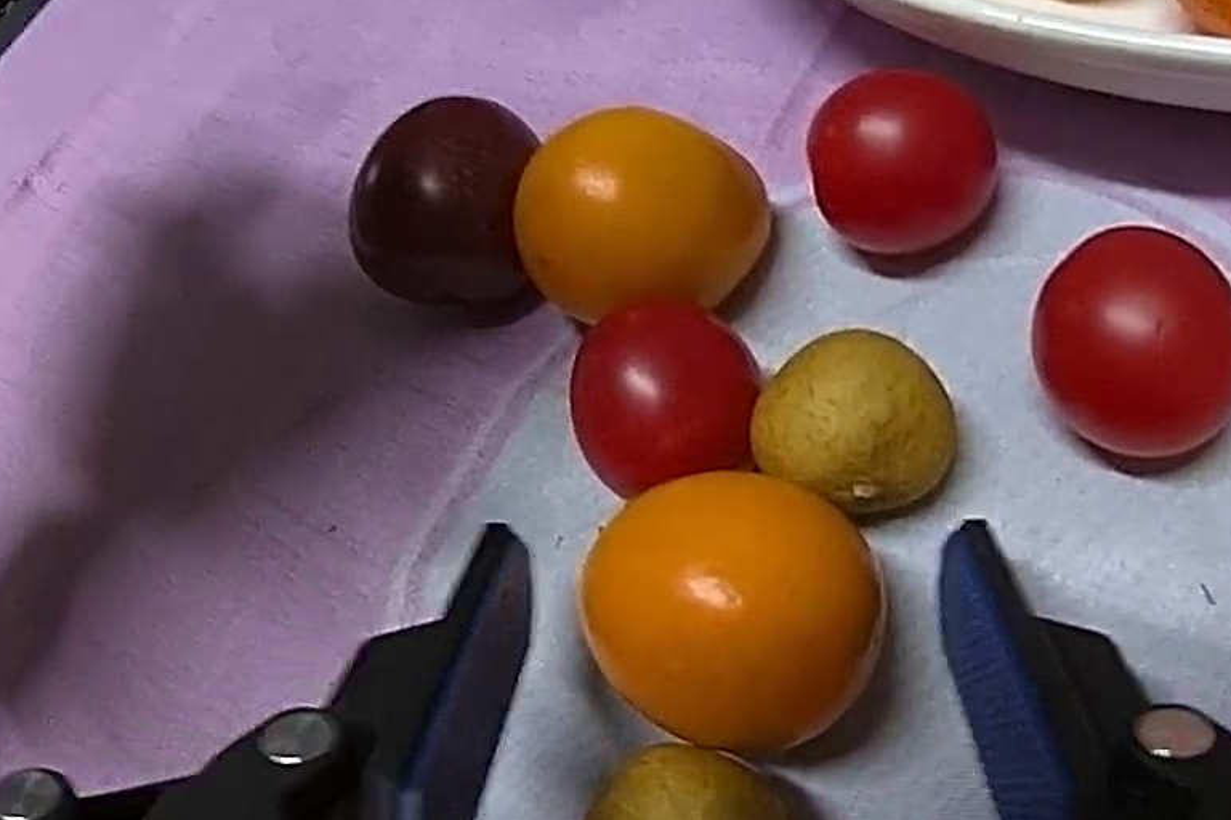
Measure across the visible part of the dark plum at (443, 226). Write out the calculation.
Real size ≈ 3.9 cm
Opposite edges: (441, 97), (445, 310)
Size in pixels = √((445 − 441)² + (310 − 97)²) = 213 px
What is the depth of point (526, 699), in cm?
13.2
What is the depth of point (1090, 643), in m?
0.09
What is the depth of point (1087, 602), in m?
0.12
